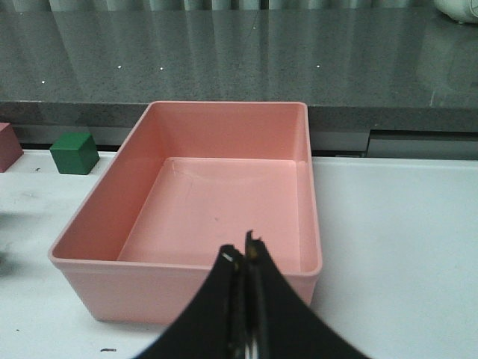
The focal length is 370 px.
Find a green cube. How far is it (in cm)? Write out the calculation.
Position in the image: (75, 155)
Edges: (74, 133), (74, 173)
Apparent size = 173 - 133 = 40 px
Actual size ≈ 6.5 cm
Depth = focal length × actual size / apparent size = 370 × 6.5 / 40 = 60.1 cm
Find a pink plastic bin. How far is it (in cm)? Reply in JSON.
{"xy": [203, 173], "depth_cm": 57.8}
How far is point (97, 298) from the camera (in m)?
0.356
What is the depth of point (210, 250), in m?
0.452
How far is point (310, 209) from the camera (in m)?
0.376
